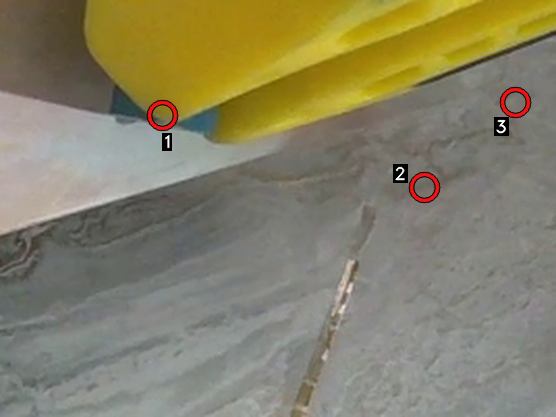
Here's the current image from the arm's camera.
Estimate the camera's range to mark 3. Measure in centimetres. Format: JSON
{"value_cm": 37.8}
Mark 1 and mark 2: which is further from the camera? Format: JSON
{"value": "mark 2"}
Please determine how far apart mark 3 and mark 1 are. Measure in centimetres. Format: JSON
{"value_cm": 31.1}
